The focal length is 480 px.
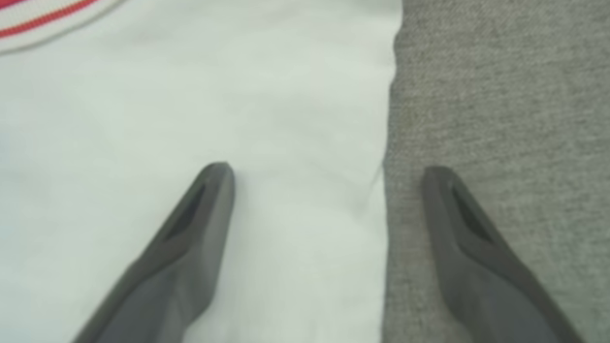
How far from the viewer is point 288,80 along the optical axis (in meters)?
0.111

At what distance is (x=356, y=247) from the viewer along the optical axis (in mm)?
95

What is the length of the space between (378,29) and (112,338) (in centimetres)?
8.5

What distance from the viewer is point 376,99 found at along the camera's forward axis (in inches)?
4.19

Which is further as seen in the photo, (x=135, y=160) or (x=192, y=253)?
(x=135, y=160)

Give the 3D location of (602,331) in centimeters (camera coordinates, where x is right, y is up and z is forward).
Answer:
(5.0, -2.7, 8.1)

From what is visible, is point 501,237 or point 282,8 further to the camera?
point 282,8

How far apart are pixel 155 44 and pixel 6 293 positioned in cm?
6.5

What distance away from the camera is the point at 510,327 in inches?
2.80

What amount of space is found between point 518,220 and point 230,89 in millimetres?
68

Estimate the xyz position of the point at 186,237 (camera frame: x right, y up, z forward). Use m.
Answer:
(-0.021, -0.011, 0.085)

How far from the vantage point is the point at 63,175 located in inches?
4.27

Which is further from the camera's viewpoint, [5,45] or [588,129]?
[5,45]

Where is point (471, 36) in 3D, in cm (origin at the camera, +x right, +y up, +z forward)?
(3.9, 3.2, 11.0)

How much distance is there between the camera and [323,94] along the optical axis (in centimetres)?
10.8

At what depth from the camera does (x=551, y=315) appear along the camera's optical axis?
0.070 meters

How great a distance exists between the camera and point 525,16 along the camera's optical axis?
0.362 feet

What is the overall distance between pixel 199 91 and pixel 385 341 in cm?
6.9

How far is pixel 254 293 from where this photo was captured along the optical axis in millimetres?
94

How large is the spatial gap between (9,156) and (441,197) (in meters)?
0.097

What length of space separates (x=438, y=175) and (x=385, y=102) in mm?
22
